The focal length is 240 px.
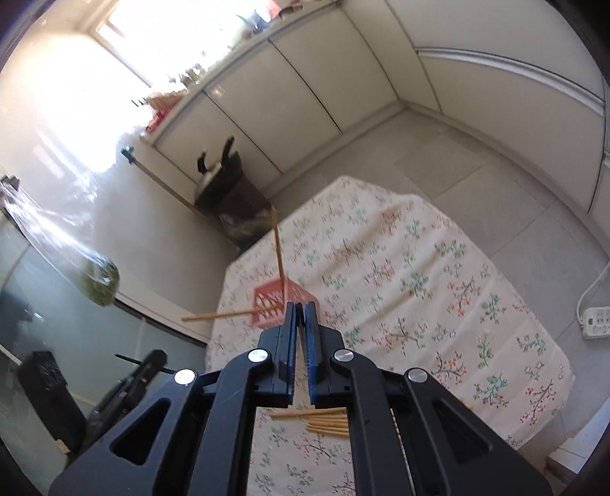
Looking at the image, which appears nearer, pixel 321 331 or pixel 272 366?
pixel 272 366

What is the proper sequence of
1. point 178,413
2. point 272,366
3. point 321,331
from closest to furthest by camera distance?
point 178,413, point 272,366, point 321,331

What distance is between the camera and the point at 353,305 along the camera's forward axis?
373 mm

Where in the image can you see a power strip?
(599, 322)

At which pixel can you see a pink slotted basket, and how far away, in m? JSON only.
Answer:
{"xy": [267, 296], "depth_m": 0.399}

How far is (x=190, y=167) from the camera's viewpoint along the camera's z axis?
1.104 m

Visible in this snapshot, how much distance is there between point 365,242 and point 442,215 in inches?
5.97

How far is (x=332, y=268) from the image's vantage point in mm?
440

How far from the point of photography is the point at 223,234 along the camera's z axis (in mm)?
1171

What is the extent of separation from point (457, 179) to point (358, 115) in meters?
0.671

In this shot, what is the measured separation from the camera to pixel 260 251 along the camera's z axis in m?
0.611

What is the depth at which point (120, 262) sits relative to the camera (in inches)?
22.37

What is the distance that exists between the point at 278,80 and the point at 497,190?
3.320 ft

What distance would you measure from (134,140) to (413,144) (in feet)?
4.369

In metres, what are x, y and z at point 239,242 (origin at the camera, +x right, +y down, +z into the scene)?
(-0.273, -0.046, 1.020)

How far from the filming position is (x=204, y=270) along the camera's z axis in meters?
0.916

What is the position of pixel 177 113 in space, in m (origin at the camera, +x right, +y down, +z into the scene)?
(-0.601, -0.675, 0.880)

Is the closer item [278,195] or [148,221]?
[148,221]

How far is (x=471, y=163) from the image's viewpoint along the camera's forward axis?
64.1 centimetres
